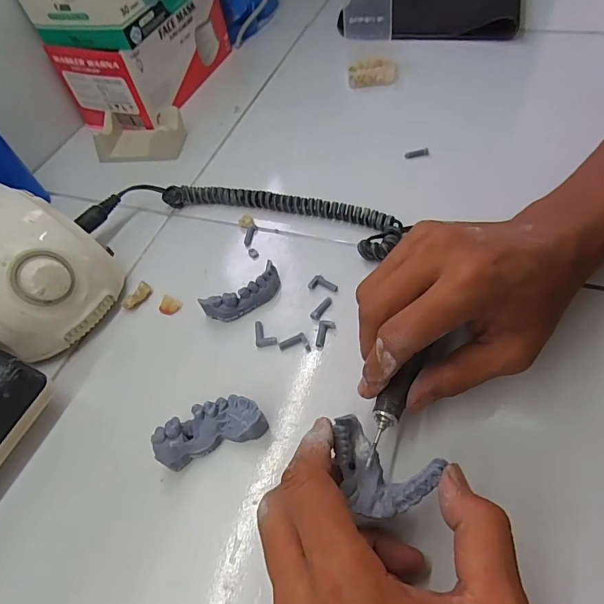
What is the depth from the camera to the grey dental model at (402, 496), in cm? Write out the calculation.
Edges: (335, 463), (447, 463)
Actual size across the line of sight ≈ 5.9 cm
Apparent size = 447 - 335 = 112 px
Focal length ≈ 410 px
Depth = focal length × actual size / apparent size = 410 × 5.9 / 112 = 21.6 cm
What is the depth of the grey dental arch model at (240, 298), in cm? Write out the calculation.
Edges: (207, 316), (279, 276)
Actual size across the line of sight ≈ 6.4 cm
Apparent size = √((279 - 207)² + (316 - 276)²) = 82 px
Depth = focal length × actual size / apparent size = 410 × 6.4 / 82 = 32.0 cm
